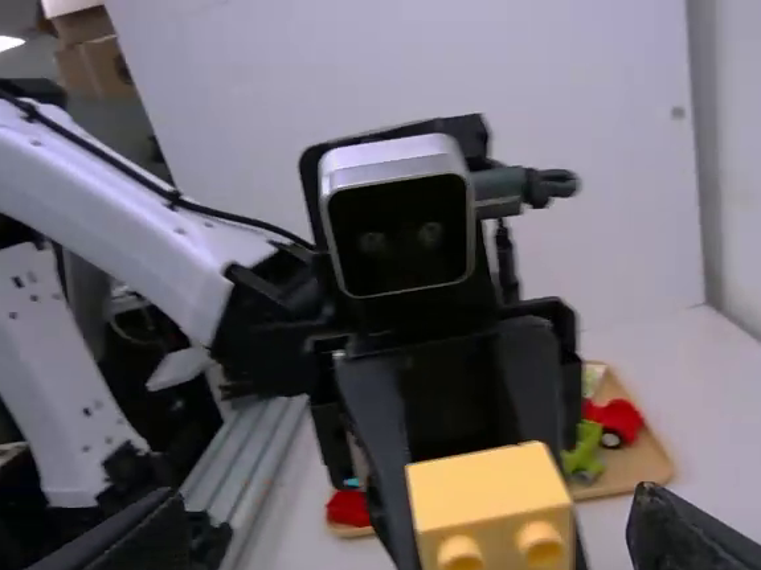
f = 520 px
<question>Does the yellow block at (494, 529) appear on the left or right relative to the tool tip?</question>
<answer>The answer is right.</answer>
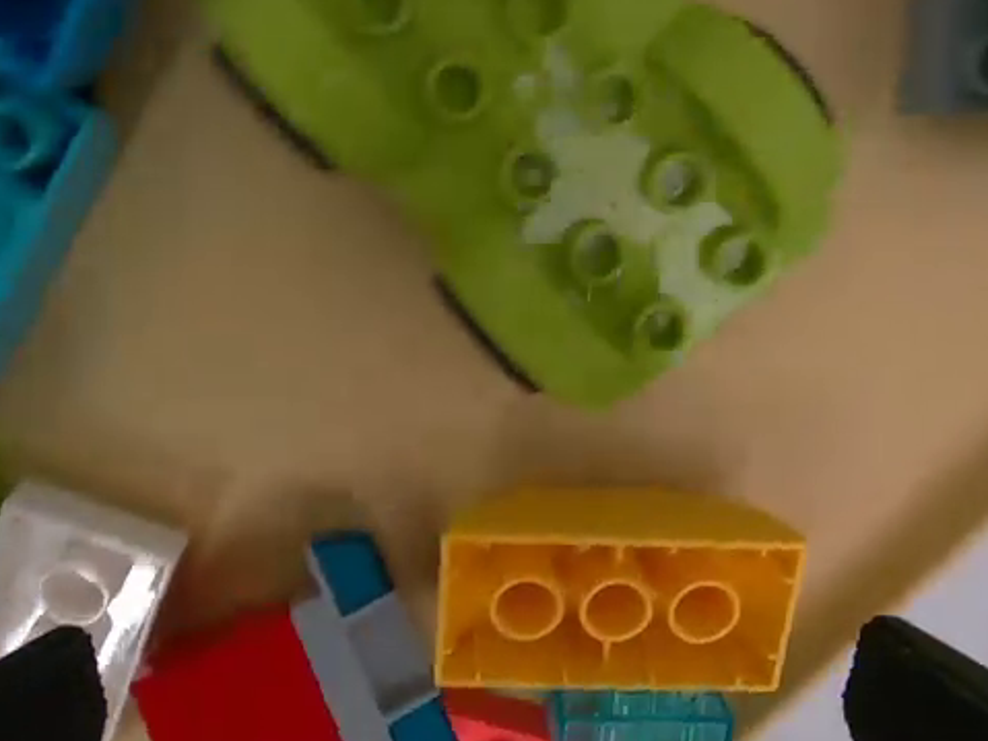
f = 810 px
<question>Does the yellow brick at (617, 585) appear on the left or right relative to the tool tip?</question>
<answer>The answer is right.</answer>
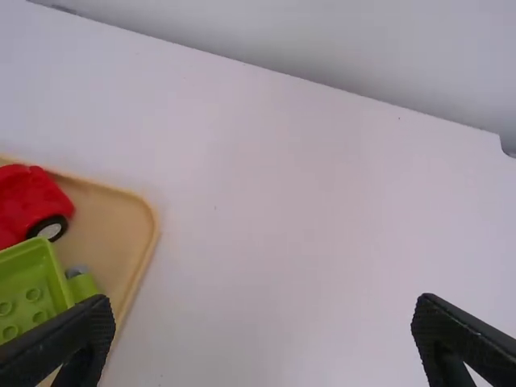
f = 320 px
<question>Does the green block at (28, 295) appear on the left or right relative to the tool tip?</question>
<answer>The answer is left.</answer>
